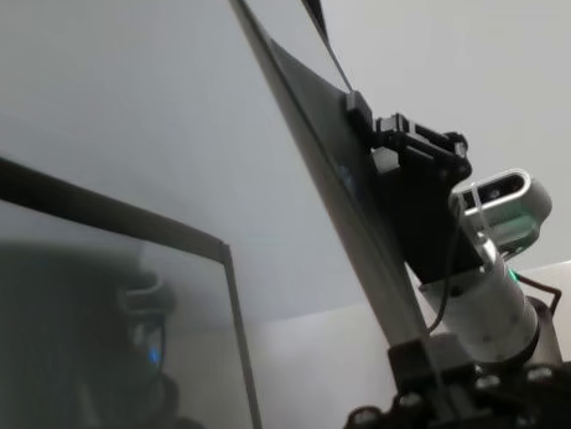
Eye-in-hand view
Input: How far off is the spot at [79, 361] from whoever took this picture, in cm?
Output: 24.0 centimetres
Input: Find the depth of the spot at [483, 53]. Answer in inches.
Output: 61.3 inches
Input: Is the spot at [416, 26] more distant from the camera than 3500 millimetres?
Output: nope
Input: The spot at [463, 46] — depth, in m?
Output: 1.574 metres
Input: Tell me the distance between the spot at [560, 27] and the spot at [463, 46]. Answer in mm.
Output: 184 millimetres
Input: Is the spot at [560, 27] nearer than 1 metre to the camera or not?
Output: nope
